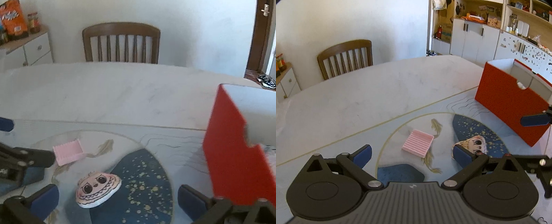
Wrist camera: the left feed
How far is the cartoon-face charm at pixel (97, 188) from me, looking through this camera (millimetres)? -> 199
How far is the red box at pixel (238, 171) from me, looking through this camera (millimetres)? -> 176
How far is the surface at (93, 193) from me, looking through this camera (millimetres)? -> 195
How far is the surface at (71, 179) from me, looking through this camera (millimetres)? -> 245
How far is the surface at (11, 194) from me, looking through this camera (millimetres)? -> 214
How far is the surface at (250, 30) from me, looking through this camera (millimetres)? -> 1042
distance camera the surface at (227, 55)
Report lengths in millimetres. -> 1158
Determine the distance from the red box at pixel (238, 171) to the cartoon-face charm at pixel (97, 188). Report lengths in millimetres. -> 151
